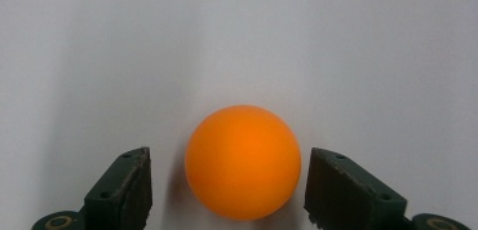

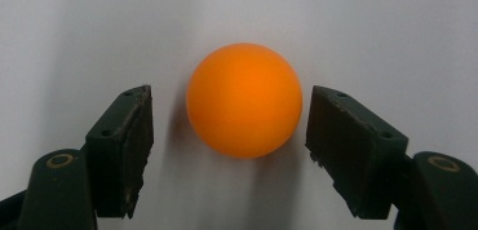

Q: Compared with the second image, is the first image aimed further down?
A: no
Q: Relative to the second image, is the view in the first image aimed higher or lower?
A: higher
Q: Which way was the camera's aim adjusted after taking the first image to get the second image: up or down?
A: down
